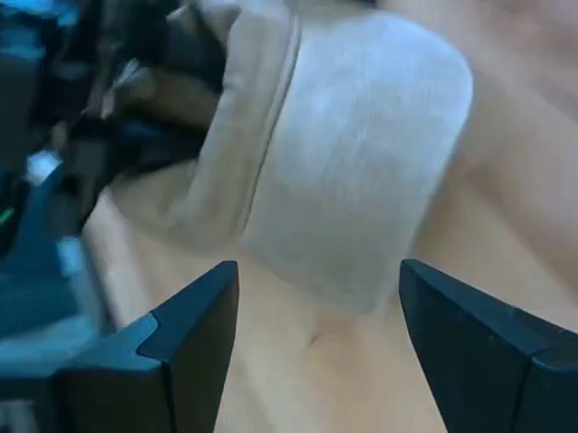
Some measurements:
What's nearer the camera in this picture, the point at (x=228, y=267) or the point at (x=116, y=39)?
the point at (x=228, y=267)
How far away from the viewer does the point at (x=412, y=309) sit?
~9.7 centimeters
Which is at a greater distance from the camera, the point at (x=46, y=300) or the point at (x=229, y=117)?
the point at (x=46, y=300)
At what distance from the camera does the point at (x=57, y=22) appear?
~17.1 centimeters
